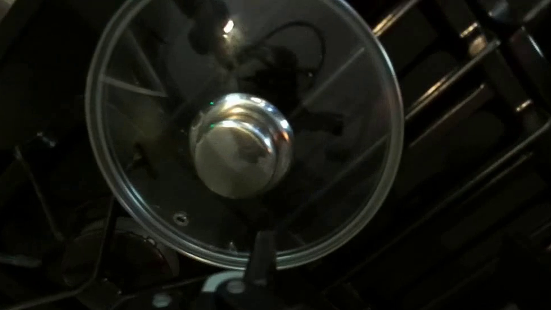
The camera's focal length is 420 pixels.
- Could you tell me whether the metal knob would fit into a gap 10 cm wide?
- yes
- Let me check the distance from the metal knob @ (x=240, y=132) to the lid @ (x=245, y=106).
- approx. 2.2 cm
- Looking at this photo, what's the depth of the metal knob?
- approx. 21.2 cm
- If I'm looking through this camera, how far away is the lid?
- approx. 22.7 cm
